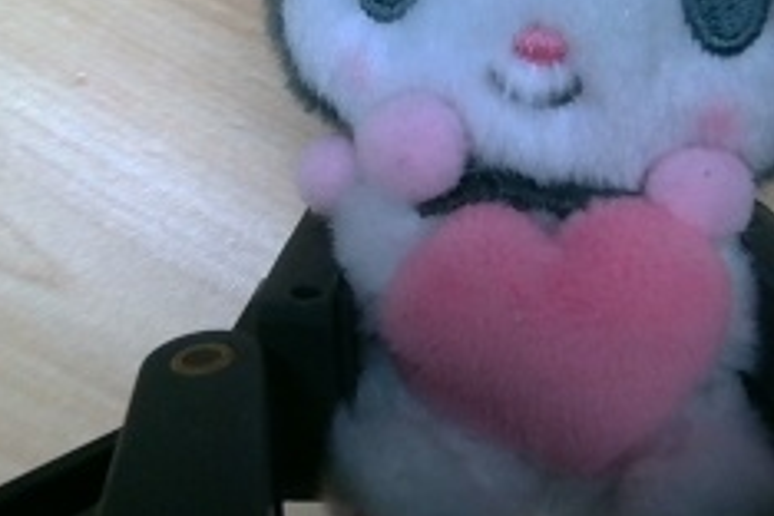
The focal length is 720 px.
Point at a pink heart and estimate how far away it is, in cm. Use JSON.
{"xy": [554, 332], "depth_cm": 7.2}
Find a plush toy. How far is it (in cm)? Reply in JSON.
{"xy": [603, 1], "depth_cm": 7.1}
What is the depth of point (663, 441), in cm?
7.5
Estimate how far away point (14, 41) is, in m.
0.115
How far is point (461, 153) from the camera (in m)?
0.075
